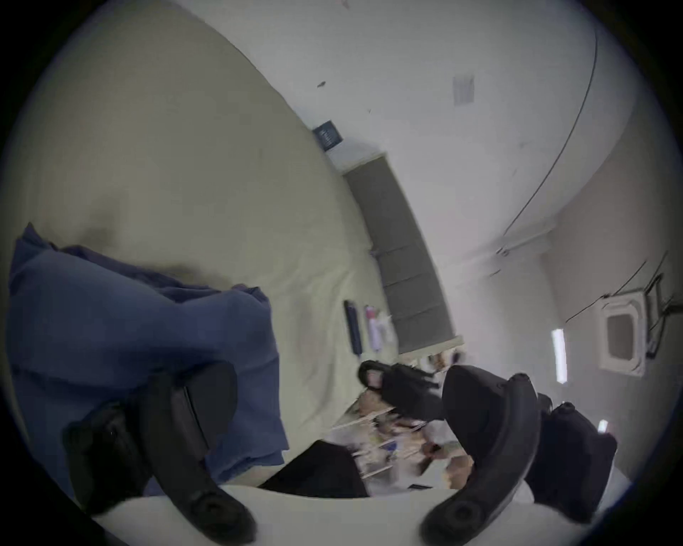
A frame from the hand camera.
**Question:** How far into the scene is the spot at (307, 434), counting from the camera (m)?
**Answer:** 0.231

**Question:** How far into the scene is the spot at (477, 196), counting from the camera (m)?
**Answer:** 1.912

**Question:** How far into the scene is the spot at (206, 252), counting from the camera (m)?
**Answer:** 0.177

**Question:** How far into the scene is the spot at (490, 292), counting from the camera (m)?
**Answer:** 4.054

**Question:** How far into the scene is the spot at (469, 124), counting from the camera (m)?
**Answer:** 0.964

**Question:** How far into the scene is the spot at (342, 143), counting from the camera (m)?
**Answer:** 1.051

